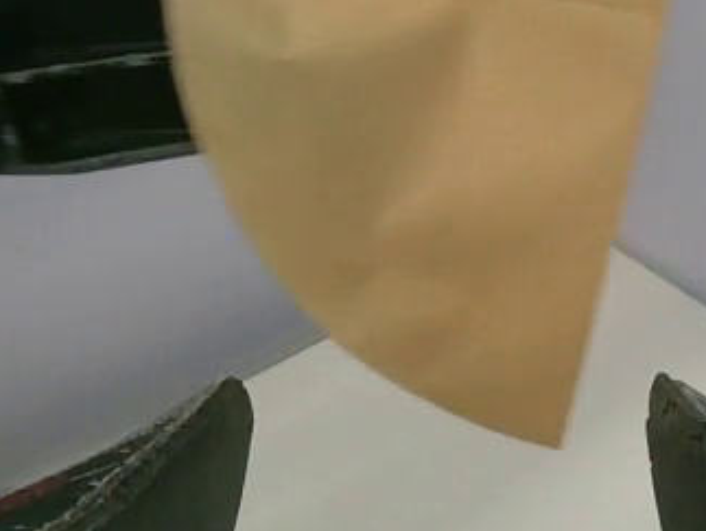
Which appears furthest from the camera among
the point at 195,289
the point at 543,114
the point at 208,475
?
the point at 195,289

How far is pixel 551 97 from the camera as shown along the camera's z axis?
199 millimetres

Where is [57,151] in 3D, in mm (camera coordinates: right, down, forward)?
(-69, -27, 213)

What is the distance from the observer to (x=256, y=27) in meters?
0.19

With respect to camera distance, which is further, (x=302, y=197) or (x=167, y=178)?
(x=167, y=178)

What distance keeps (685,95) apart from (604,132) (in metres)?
0.64

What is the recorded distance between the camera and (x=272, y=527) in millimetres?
709

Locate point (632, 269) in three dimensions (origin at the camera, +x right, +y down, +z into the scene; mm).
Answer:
(309, 5, 916)

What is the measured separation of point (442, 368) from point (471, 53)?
79 mm

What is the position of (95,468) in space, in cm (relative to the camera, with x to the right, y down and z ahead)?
(-3.0, 2.4, 10.5)

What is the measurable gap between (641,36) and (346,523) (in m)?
0.57

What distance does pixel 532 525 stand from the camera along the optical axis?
675 mm

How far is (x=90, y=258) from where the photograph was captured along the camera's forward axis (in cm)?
78.8

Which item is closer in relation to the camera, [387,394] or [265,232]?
[265,232]

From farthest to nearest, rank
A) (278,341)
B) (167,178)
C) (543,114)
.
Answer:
1. (278,341)
2. (167,178)
3. (543,114)

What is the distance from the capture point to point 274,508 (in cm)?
72.5

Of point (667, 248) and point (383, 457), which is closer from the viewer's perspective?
point (383, 457)

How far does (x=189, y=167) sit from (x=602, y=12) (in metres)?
0.63

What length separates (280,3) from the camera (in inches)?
7.63

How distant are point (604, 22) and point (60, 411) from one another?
0.75 meters

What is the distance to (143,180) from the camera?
2.553 ft

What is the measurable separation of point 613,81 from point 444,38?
1.69 inches

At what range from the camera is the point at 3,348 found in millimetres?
785
